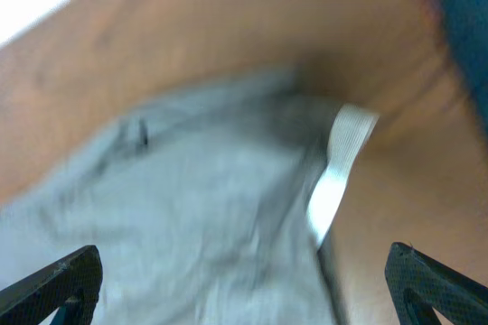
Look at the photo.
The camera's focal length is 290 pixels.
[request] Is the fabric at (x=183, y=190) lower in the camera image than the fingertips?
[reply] no
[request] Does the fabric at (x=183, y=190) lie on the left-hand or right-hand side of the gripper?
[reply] left
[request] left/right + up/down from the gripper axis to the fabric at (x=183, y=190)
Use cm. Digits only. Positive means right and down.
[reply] -5.8, 7.4
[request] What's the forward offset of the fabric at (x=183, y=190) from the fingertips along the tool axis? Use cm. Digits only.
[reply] 17.7
